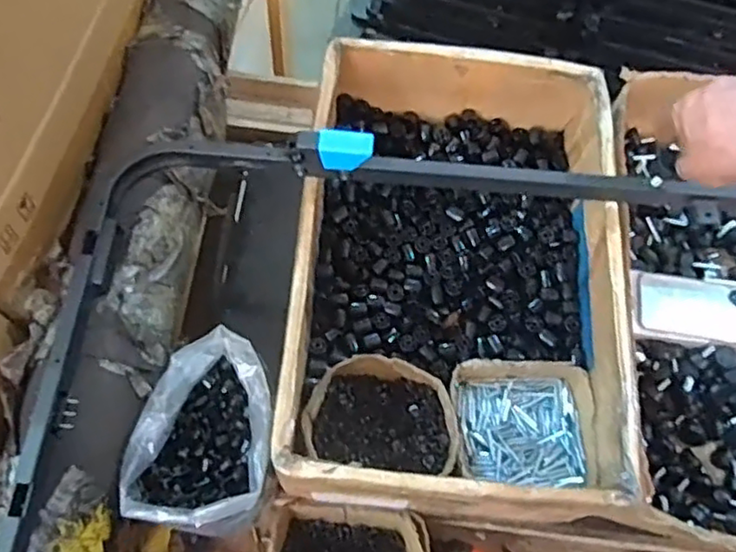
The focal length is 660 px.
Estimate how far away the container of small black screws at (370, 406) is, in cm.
74.6
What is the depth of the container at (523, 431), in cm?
74.4
